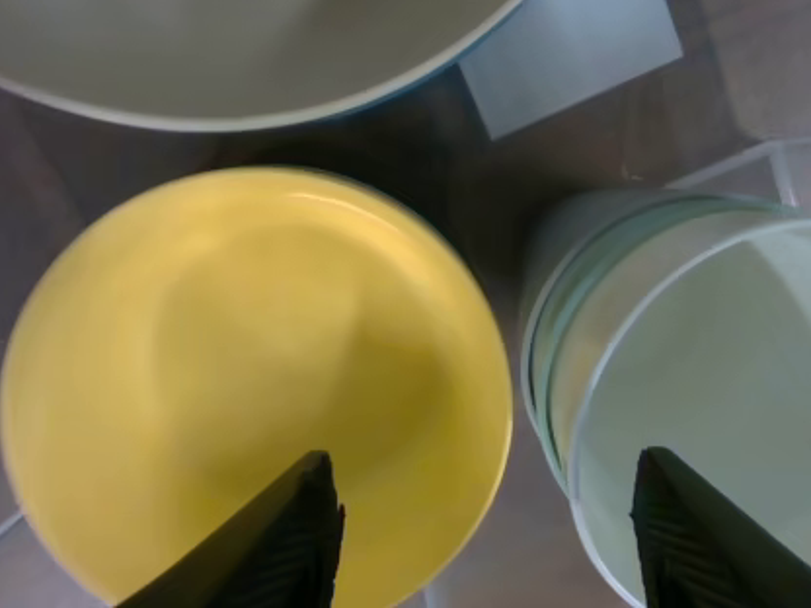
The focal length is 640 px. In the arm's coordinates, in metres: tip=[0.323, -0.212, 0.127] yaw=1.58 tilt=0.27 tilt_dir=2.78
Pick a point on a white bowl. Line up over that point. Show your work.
White bowl: pixel (164, 16)
Going straight down, the gripper lands at: (462, 335)
Gap right in the image: about -0.079 m
Gap up in the image: about 0.082 m
Image right, in the arm's axes = (cos(yaw), sin(yaw)) = (cos(1.58), sin(1.58)) = (-0.009, 1.000)
Image up, in the arm's axes = (-sin(yaw), cos(yaw)) = (-1.000, -0.009)
Move = gap right * image right + gap up * image up = -0.079 * (-0.009, 1.000) + 0.082 * (-1.000, -0.009) = (-0.081, -0.080) m
Goal = tip + move = (0.323, -0.212) + (-0.081, -0.080) = (0.242, -0.292) m
Distance to move = sqrt((-0.081)^2 + (-0.080)^2) = 0.114 m
Lined up to begin with (within 0.02 m)? 0.114 >= 0.02, so no
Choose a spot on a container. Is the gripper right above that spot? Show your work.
Container: pixel (774, 373)
Going straight down, the gripper lands at: (462, 335)
Gap right in the image: about 0.072 m
Gap up in the image: about -0.004 m
Image right, in the arm's axes = (cos(yaw), sin(yaw)) = (cos(1.58), sin(1.58)) = (-0.009, 1.000)
Image up, in the arm's axes = (-sin(yaw), cos(yaw)) = (-1.000, -0.009)
Move = gap right * image right + gap up * image up = 0.072 * (-0.009, 1.000) + (-0.004) * (-1.000, -0.009) = (0.003, 0.072) m
Goal = tip + move = (0.323, -0.212) + (0.003, 0.072) = (0.326, -0.140) m
Distance to move = sqrt(0.003^2 + 0.072^2) = 0.072 m
Lined up (within 0.02 m)? 0.072 >= 0.02, so no
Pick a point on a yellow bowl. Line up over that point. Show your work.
Yellow bowl: pixel (254, 326)
Going straight down, the gripper lands at: (462, 335)
Gap right in the image: about -0.057 m
Gap up in the image: about -0.001 m
Image right, in the arm's axes = (cos(yaw), sin(yaw)) = (cos(1.58), sin(1.58)) = (-0.009, 1.000)
Image up, in the arm's axes = (-sin(yaw), cos(yaw)) = (-1.000, -0.009)
Move = gap right * image right + gap up * image up = -0.057 * (-0.009, 1.000) + (-0.001) * (-1.000, -0.009) = (0.002, -0.057) m
Goal = tip + move = (0.323, -0.212) + (0.002, -0.057) = (0.325, -0.269) m
Distance to move = sqrt(0.002^2 + (-0.057)^2) = 0.057 m
Lined up to begin with (within 0.02 m)? 0.057 >= 0.02, so no
